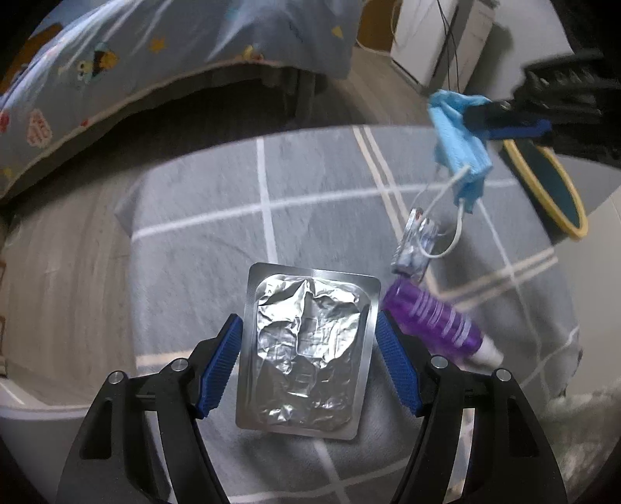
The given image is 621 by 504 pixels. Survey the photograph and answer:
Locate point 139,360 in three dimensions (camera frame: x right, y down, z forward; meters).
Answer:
(-0.142, 0.086, 0.145)

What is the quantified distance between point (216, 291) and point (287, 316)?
0.280 ft

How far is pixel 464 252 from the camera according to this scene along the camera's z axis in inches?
8.17

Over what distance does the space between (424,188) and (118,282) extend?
0.578 m

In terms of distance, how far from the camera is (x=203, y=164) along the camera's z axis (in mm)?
229

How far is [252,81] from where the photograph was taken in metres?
0.719

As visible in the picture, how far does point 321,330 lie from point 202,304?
10.6 centimetres

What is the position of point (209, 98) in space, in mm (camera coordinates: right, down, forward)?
(-364, -567, 663)

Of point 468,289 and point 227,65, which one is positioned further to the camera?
point 227,65

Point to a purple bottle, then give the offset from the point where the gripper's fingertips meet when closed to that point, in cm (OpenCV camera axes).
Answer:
[431, 322], offset (8.6, 1.3, 2.1)

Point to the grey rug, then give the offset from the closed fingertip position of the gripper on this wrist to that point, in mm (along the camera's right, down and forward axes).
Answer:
(318, 186), offset (8, -102, 95)

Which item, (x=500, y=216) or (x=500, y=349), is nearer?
(x=500, y=349)

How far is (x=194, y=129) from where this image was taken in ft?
1.926

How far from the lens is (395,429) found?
140mm

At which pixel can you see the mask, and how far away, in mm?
(460, 151), 119 mm

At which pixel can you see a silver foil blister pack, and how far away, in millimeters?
(307, 357), 115 millimeters

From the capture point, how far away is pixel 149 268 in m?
0.178

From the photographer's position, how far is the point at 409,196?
0.229 meters

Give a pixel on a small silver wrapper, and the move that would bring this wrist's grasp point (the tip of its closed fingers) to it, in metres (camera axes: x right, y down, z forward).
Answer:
(415, 244), offset (0.082, -0.044, 0.043)

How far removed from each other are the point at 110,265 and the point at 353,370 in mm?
564

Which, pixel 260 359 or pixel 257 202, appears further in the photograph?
pixel 257 202

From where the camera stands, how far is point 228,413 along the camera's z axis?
0.140 metres
